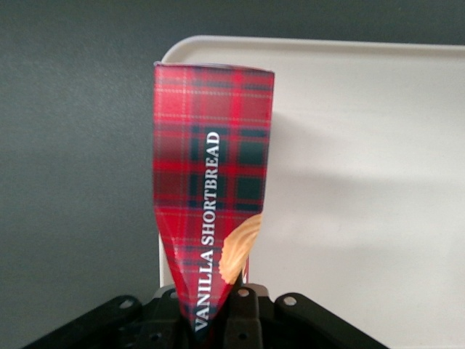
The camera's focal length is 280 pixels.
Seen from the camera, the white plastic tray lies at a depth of 23.4 cm.
